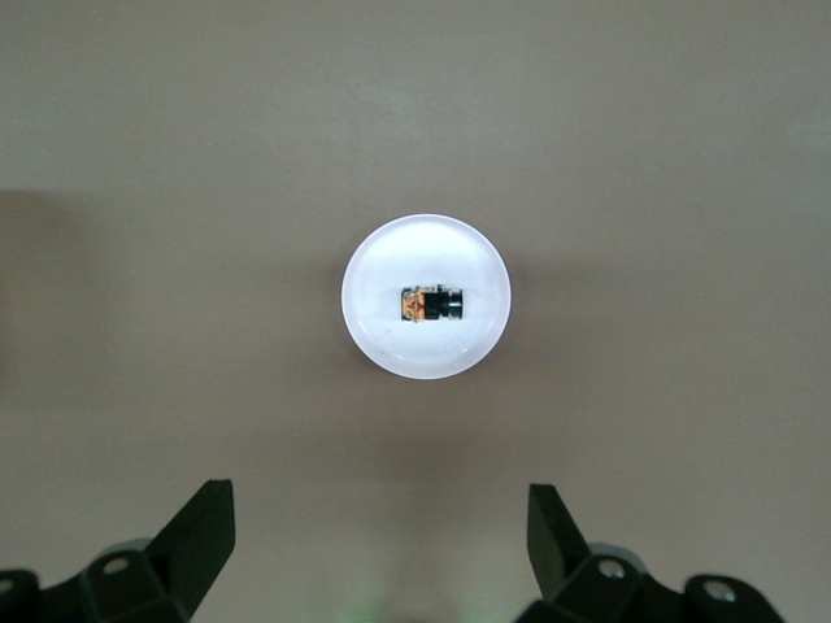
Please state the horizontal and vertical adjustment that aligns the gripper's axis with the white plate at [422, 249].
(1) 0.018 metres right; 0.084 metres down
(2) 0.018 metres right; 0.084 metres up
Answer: (2)
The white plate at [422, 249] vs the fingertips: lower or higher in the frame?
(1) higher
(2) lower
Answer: (1)
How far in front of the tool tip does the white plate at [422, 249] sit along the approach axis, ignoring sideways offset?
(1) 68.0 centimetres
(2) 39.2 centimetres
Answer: (2)
